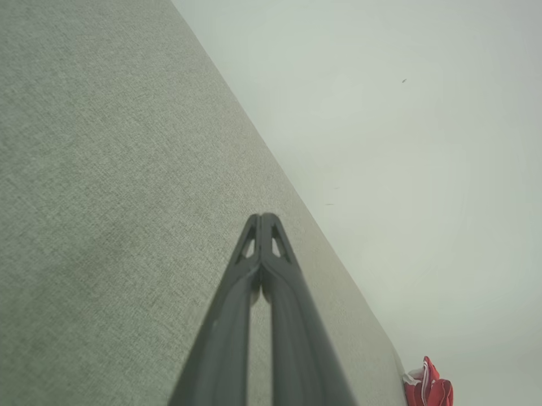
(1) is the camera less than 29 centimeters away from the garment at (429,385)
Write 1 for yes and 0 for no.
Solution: 0
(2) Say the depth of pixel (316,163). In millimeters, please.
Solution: It's about 628 millimeters away.
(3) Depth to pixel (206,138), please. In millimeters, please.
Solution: Around 273 millimeters.
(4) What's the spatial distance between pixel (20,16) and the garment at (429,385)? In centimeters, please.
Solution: ~78.9 centimeters
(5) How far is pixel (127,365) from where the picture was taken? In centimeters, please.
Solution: The camera is 13.8 centimeters from pixel (127,365).
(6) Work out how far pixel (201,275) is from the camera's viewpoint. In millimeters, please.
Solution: Looks like 196 millimeters.
